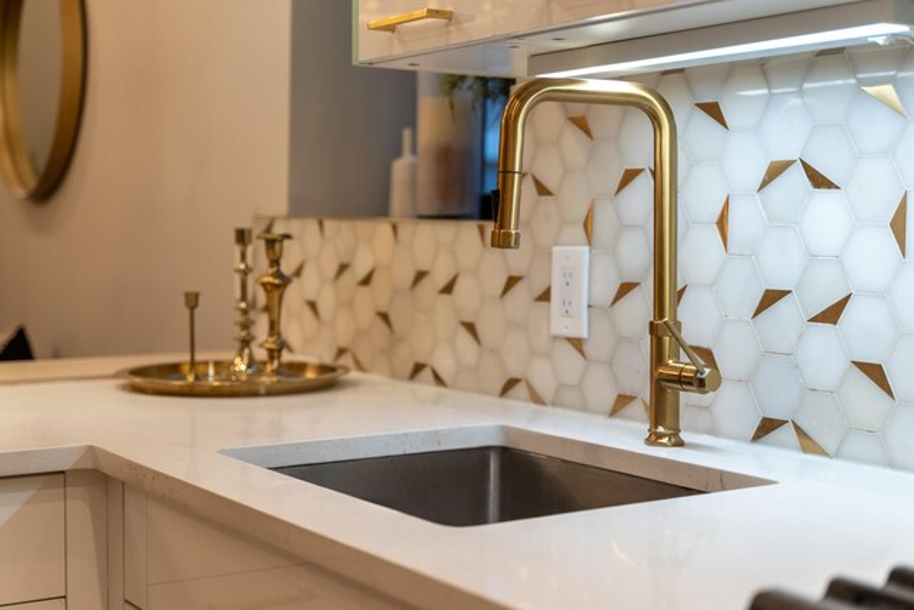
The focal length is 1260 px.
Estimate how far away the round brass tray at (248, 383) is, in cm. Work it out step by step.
Edge pixels: (123, 378), (341, 378)
Real size ≈ 32.6 cm
Apparent size = 341 - 123 = 218 px
Distance = focal length · real size / apparent size = 1260 · 32.6 / 218 = 188.4 cm
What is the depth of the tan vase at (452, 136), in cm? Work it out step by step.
Edge pixels: (449, 76), (448, 217)
Real size ≈ 24.1 cm
Apparent size = √((449 - 448)² + (217 - 76)²) = 141 px
Distance = focal length · real size / apparent size = 1260 · 24.1 / 141 = 215.4 cm
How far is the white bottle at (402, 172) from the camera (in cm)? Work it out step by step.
Edge pixels: (404, 127), (402, 217)
Real size ≈ 16.3 cm
Apparent size = √((404 - 402)² + (217 - 127)²) = 90 px
Distance = focal length · real size / apparent size = 1260 · 16.3 / 90 = 228.2 cm
